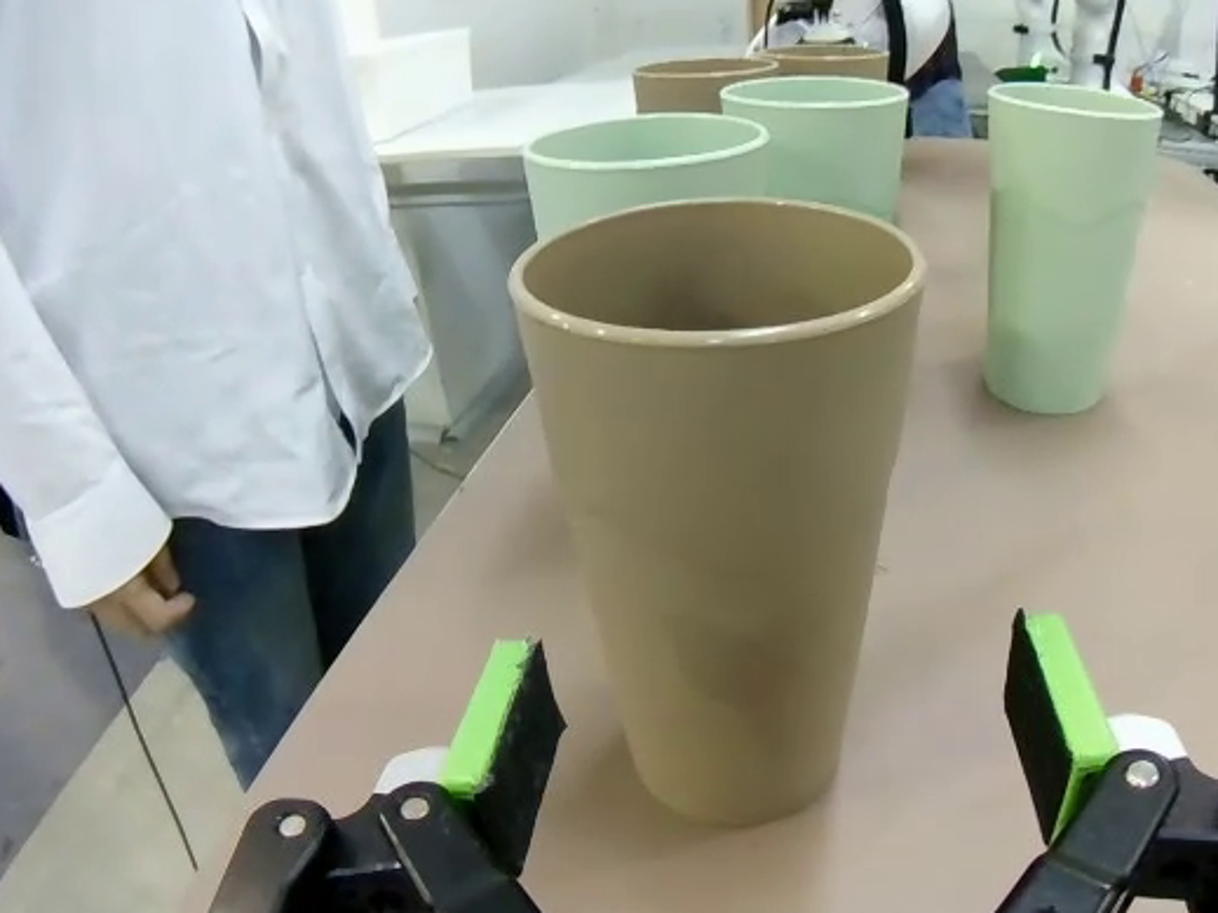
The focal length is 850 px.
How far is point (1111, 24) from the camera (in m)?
1.713
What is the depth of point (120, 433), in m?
0.458
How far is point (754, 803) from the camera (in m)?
0.217
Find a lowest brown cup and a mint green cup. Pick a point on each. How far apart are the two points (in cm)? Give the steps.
Lowest brown cup: pixel (721, 343), depth ≈ 13.7 cm
Mint green cup: pixel (1071, 146), depth ≈ 34.1 cm
Offset in the image plane ≈ 19.1 cm
Depth offset = 34.1 - 13.7 = 20.4 cm
Total distance = sqrt(offset in the image plane^2 + depth offset^2) = sqrt(19.1^2 + 20.4^2) = 27.9 cm
